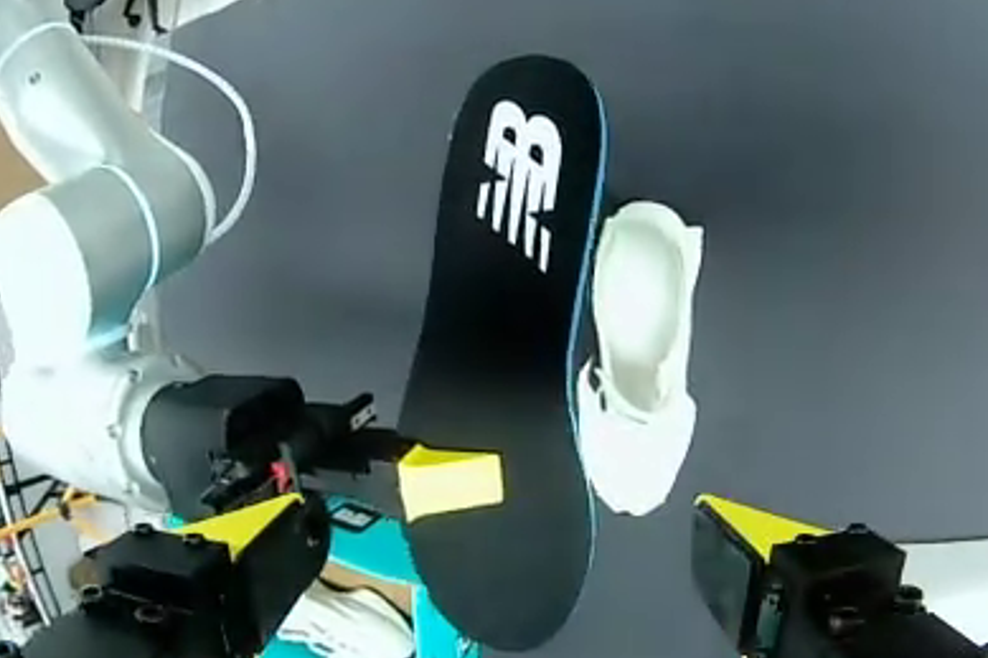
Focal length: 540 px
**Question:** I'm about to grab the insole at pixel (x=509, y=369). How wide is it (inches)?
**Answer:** About 2.6 inches

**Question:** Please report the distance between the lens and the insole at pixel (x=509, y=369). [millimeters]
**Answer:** About 199 millimeters

